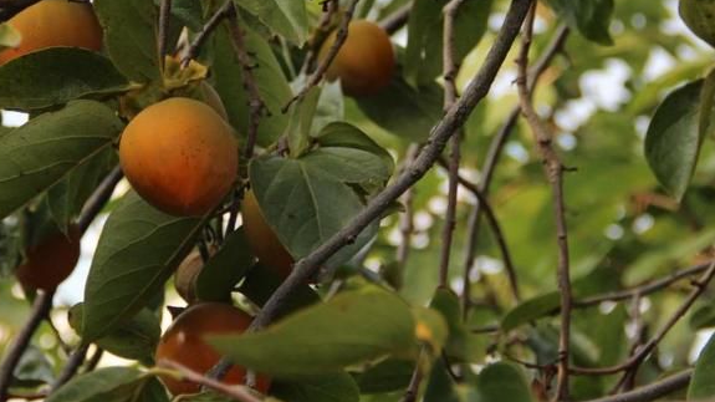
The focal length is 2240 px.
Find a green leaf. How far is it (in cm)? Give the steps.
Location: (326, 336)
Endpoints: (224, 355), (413, 319)
Size in the image = √((413 - 224)² + (355 - 319)²) = 192 px
Actual size ≈ 8.1 cm
Depth = focal length × actual size / size in the image = 2240 × 8.1 / 192 = 94.5 cm
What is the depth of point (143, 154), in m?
1.167
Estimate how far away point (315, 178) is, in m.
1.234
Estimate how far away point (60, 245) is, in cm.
144.8
